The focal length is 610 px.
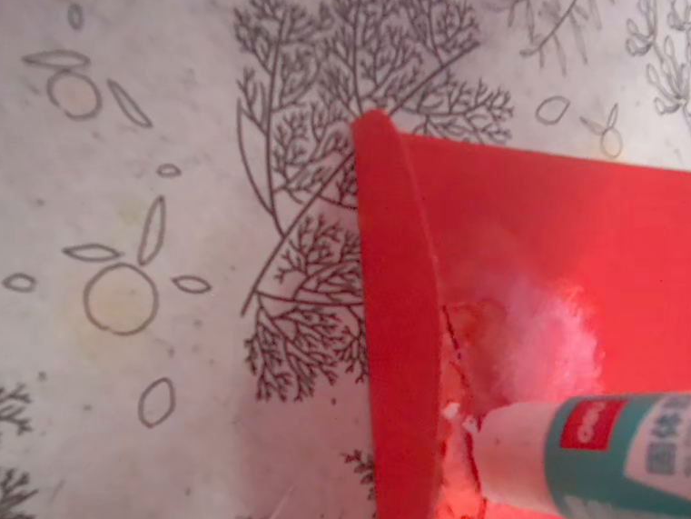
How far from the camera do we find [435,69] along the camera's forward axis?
0.110 meters

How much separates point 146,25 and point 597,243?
8.5 cm

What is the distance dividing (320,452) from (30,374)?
4.0 centimetres

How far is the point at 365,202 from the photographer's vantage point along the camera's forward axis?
0.325 feet

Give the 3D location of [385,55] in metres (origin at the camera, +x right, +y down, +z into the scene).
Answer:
(0.007, -0.031, 0.107)

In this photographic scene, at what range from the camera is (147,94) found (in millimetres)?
91

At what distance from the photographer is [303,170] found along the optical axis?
98mm

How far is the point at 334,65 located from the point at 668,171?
7.9 centimetres

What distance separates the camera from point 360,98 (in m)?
0.104

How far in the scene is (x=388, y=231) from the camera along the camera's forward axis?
0.312ft

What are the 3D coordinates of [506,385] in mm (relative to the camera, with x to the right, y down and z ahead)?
(29, 21, 104)

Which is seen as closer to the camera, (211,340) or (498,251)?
(211,340)

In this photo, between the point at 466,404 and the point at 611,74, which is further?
the point at 611,74

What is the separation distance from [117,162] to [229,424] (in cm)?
3.6

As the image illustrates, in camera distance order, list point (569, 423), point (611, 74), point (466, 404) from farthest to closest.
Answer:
point (611, 74)
point (466, 404)
point (569, 423)

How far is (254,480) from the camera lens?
0.087 meters

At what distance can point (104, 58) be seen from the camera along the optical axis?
0.294 feet

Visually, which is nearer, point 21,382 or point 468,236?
point 21,382

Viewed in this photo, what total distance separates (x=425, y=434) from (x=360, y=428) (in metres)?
0.012

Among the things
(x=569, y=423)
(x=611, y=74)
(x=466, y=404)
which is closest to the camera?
(x=569, y=423)

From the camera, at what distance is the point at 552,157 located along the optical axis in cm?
11.8

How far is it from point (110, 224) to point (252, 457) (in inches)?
1.39

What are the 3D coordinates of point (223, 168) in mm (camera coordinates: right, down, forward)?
(-17, -11, 93)
